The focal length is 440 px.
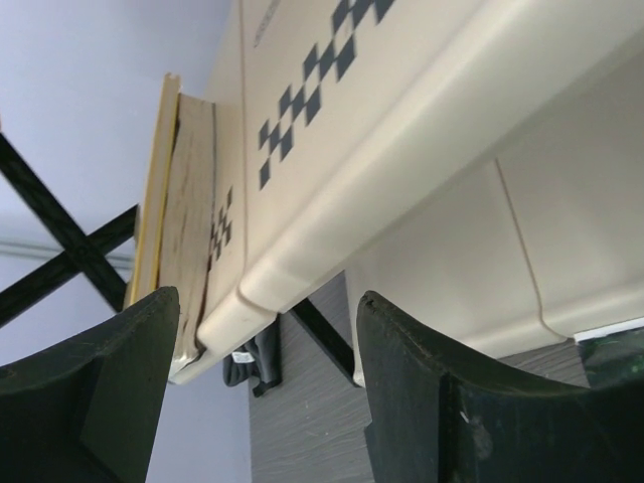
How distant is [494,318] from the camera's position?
329 mm

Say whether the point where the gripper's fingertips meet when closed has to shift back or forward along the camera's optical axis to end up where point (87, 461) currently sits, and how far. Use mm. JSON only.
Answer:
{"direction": "back", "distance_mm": 74}

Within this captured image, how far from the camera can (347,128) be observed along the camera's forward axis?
14.4 cm

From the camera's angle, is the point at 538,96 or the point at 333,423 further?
the point at 333,423

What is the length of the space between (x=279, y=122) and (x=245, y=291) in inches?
3.22

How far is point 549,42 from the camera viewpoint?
0.09 metres

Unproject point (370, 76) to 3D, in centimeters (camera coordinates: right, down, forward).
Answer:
(1.4, -5.0, 13.5)

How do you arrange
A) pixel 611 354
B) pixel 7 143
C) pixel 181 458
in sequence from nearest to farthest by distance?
1. pixel 611 354
2. pixel 7 143
3. pixel 181 458

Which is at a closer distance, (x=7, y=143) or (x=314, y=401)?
(x=7, y=143)

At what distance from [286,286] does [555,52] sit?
128 millimetres

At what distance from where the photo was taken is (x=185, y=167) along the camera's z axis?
32.2cm

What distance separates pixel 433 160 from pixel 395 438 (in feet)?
0.24

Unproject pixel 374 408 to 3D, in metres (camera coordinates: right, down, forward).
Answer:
(0.015, 0.048, 0.127)

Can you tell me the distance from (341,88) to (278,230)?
6.1 centimetres

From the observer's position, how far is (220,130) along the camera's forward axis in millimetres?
326

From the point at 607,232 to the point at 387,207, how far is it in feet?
0.65

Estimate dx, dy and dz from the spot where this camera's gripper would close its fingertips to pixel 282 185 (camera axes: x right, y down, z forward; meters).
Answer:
(0.002, -0.044, 0.040)

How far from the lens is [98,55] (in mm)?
542

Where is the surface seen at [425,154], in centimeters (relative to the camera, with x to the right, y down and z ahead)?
(2.7, -2.3, 12.1)

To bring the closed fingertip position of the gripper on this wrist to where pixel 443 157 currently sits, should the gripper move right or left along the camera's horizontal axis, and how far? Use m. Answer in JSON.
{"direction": "right", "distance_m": 0.051}

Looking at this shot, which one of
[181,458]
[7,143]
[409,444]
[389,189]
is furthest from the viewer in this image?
[181,458]

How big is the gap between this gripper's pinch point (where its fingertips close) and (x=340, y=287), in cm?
43.3

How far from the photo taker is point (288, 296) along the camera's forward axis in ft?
0.64

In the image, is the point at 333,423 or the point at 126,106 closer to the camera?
the point at 333,423

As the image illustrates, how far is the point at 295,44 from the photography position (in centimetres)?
20.1

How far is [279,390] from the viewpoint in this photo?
2.317 ft

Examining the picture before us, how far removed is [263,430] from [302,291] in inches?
24.93
